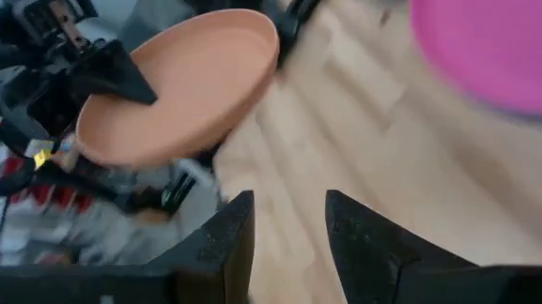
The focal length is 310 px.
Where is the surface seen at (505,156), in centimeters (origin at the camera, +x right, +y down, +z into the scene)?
(25.8, 0.5, 33.7)

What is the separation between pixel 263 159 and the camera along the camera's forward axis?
2.204 ft

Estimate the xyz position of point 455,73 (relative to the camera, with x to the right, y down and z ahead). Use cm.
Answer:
(12.5, -5.3, 20.7)

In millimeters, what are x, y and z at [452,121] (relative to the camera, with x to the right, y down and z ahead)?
(230, -39, 388)

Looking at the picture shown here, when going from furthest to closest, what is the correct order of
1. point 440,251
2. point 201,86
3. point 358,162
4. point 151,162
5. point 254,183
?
point 254,183
point 358,162
point 201,86
point 151,162
point 440,251

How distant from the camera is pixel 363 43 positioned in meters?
0.525

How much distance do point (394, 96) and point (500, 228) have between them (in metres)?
0.219

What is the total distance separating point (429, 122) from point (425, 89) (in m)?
0.049

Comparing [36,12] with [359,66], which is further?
[359,66]

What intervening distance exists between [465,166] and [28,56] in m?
0.491

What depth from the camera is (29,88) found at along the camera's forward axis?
0.283m

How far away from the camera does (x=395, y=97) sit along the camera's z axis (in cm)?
45.7

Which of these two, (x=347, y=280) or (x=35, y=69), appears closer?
(x=347, y=280)

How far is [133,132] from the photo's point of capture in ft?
0.808

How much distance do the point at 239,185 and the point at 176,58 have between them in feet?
1.507

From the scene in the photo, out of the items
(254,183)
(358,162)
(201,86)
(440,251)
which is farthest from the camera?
(254,183)

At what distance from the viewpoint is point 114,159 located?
0.221m

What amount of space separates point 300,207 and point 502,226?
300mm

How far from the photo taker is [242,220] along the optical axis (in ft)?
0.260

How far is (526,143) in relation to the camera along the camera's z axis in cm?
32.5

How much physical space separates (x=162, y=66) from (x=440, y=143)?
34.8 centimetres

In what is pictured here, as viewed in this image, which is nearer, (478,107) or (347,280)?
(347,280)

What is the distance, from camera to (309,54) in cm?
63.1
